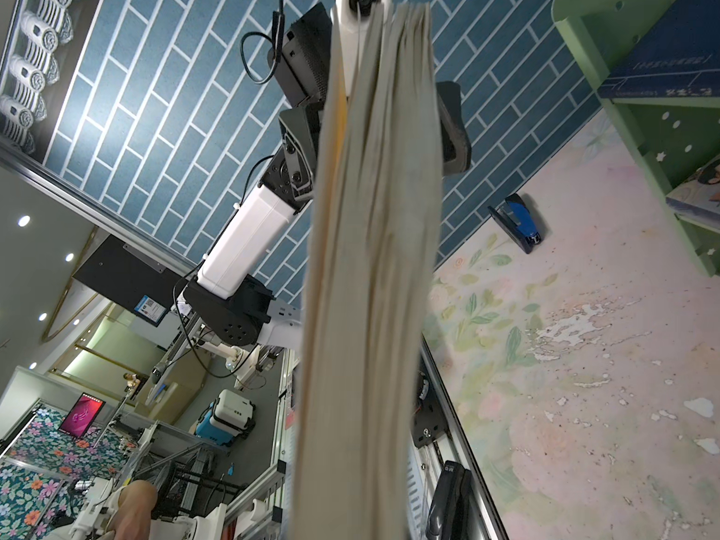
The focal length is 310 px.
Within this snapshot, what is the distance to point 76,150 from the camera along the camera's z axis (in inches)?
24.53

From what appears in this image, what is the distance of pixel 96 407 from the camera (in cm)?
255.2

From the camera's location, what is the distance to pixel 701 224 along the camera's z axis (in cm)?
31.0

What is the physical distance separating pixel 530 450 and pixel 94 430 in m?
3.516

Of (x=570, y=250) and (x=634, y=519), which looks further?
(x=570, y=250)

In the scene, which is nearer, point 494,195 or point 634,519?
point 634,519

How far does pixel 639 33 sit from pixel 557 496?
0.441 m

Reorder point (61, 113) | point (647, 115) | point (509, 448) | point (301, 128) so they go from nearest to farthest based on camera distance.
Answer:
point (301, 128)
point (647, 115)
point (509, 448)
point (61, 113)

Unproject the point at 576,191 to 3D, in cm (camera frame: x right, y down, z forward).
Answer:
(39.2, -13.3, 60.7)

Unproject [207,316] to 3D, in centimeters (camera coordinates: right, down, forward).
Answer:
(-21.2, 6.2, 42.2)

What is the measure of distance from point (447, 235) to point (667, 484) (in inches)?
22.62

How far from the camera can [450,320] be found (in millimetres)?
666

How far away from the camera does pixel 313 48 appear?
10.88 inches

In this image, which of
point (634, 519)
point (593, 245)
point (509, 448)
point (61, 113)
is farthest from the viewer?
point (61, 113)

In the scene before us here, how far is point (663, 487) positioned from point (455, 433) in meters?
0.247

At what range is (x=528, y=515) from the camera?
0.391 meters

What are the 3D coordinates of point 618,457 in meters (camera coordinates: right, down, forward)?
(0.285, 0.195, 0.362)

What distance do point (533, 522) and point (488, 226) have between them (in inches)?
20.47

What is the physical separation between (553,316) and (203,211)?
28.46 inches

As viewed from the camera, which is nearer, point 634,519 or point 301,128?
point 301,128

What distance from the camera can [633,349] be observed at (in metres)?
0.410

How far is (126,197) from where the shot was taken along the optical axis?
67.8 cm

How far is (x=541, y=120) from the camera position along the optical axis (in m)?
0.723
